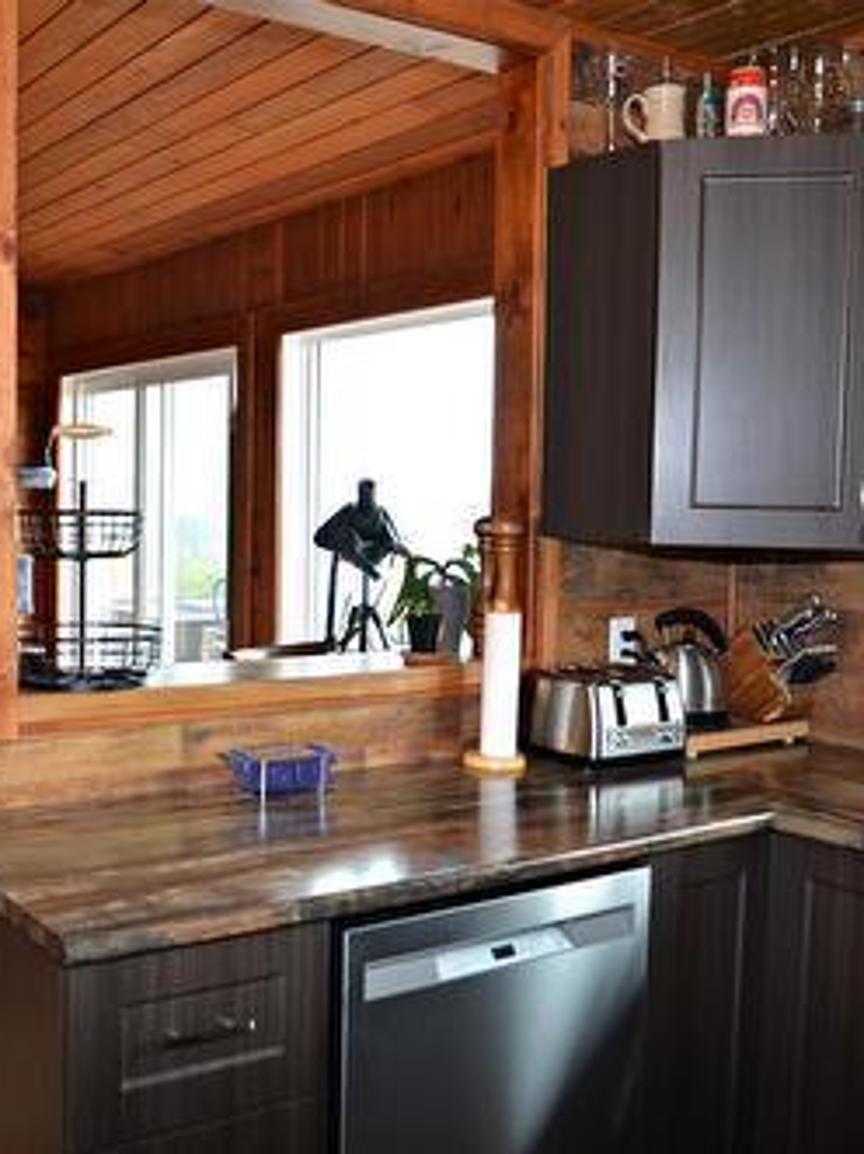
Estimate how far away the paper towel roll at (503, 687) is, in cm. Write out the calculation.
Edges: (503, 611), (497, 760)
Actual size ~ 29.4 cm
Size in pixels = sqrt((503 - 497)**2 + (760 - 611)**2) = 149 px
Focal length ~ 1320 px
Depth = focal length * actual size / size in pixels = 1320 * 29.4 / 149 = 260.5 cm
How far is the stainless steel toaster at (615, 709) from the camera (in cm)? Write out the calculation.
Edges: (526, 719), (685, 719)
Actual size ~ 31.7 cm
Size in pixels = 685 - 526 = 159 px
Depth = focal length * actual size / size in pixels = 1320 * 31.7 / 159 = 263.2 cm
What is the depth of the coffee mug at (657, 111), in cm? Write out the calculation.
Edges: (620, 112), (686, 112)
Actual size ~ 12.8 cm
Size in pixels = 686 - 620 = 66 px
Depth = focal length * actual size / size in pixels = 1320 * 12.8 / 66 = 256.0 cm
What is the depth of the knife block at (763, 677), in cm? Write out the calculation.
Edges: (750, 628), (750, 724)
Actual size ~ 21.0 cm
Size in pixels = 724 - 628 = 96 px
Depth = focal length * actual size / size in pixels = 1320 * 21.0 / 96 = 288.8 cm
